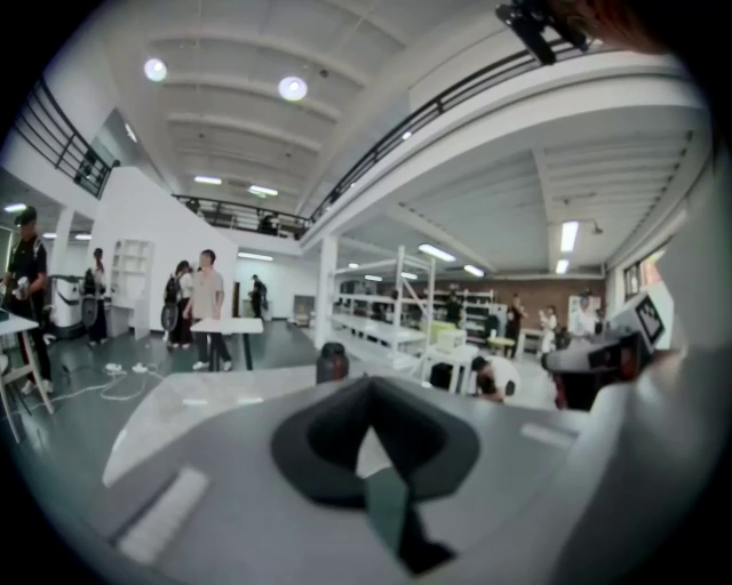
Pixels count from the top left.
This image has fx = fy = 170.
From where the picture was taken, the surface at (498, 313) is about 4.868 metres away.
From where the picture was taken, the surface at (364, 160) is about 2.696 metres away.
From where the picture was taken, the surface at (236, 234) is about 4.180 metres away.
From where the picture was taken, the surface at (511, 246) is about 3.241 metres away.
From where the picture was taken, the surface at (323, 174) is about 4.602 metres away.
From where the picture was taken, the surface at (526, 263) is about 4.103 metres away.
